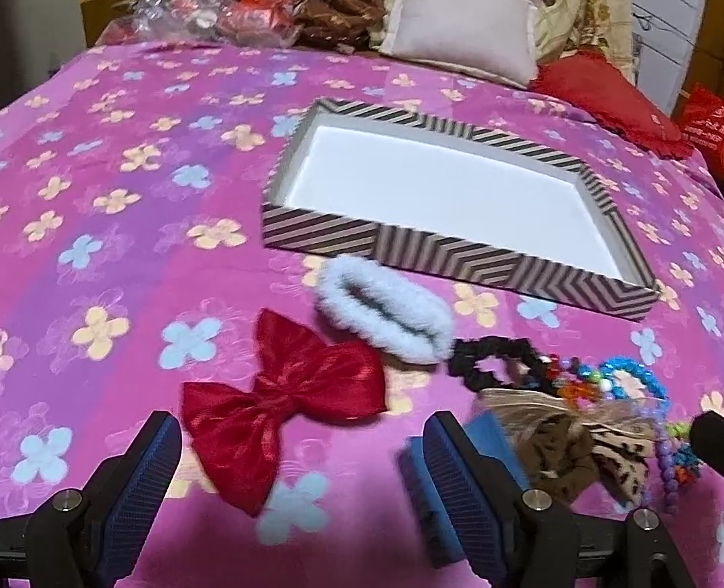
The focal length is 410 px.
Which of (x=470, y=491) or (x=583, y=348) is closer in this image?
(x=470, y=491)

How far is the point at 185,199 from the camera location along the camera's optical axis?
32.1 centimetres

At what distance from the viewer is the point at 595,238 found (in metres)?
0.380

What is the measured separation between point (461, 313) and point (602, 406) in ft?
0.379

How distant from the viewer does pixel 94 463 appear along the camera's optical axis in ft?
0.540

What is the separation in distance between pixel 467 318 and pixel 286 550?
18.4 cm

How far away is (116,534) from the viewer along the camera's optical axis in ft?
0.195

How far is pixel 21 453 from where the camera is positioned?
15.5cm

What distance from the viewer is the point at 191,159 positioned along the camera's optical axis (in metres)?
0.368

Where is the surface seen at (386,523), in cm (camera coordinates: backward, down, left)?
(-17.5, 10.8, -1.5)

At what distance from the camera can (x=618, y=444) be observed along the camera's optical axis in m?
0.185

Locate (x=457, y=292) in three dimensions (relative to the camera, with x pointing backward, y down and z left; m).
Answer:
(-0.290, -0.001, -0.068)

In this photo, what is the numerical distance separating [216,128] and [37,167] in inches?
8.56

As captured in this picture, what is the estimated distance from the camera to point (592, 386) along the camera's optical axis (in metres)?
0.237

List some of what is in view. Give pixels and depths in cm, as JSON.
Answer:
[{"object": "red bow", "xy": [285, 396], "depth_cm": 19.6}]

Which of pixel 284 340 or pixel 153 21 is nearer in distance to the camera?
pixel 284 340

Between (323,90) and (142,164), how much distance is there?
300 millimetres

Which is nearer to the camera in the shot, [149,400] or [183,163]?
[149,400]
